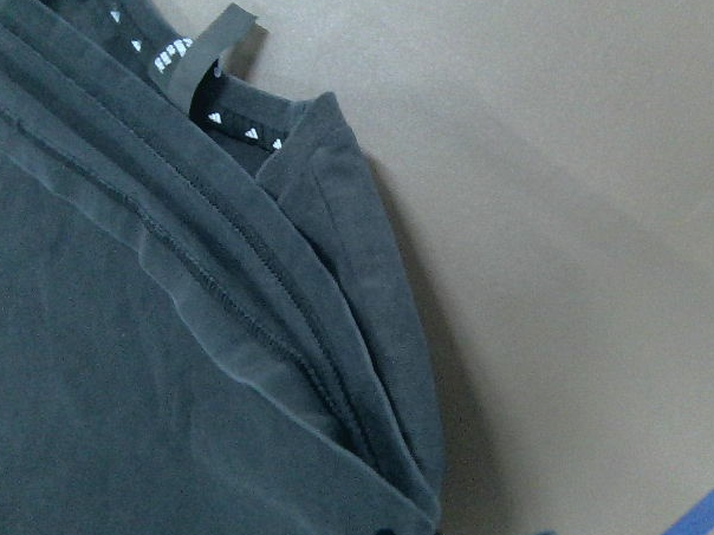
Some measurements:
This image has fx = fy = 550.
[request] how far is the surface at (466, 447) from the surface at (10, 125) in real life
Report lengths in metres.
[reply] About 0.253 metres
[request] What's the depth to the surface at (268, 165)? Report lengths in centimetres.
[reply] About 21.7 centimetres
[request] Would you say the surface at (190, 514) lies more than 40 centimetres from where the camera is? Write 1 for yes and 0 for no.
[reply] 0
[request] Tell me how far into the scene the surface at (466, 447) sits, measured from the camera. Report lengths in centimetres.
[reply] About 22.2 centimetres
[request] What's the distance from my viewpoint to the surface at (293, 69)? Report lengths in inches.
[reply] About 9.6 inches
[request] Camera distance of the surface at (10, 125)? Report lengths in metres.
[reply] About 0.258 metres
